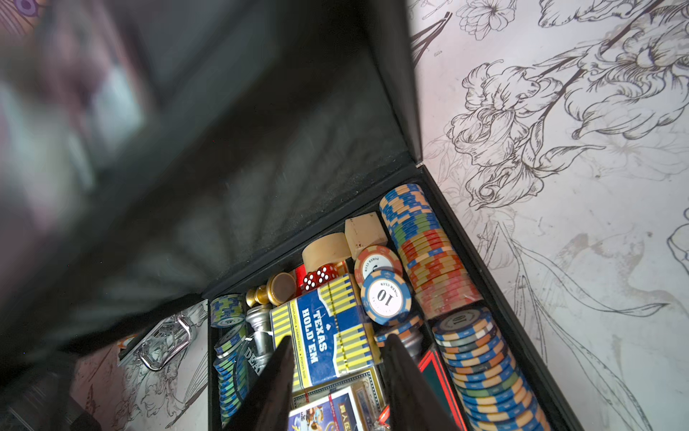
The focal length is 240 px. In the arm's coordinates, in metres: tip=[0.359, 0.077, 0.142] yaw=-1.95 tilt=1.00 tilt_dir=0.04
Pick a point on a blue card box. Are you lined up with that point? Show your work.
Blue card box: at (324, 320)
Spot straight below the gripper: (414, 339)
Error right in the image ≈ -0.070 m
Error up in the image ≈ 0.011 m
Image right, in the arm's axes = (cos(yaw), sin(yaw)) = (cos(-1.95), sin(-1.95)) = (-0.370, -0.929)
Image up, in the arm's axes = (-sin(yaw), cos(yaw)) = (0.929, -0.370)
Move = error right · image right + error up · image up = -0.070 · (-0.370, -0.929) + 0.011 · (0.929, -0.370) = (0.036, 0.061) m
Target = tip + move = (0.359, 0.077) + (0.036, 0.061) = (0.395, 0.138) m
Distance to move = √(0.036² + 0.061²) = 0.071 m
Lined up (within 0.02 m)? 0.071 ≥ 0.02, so no
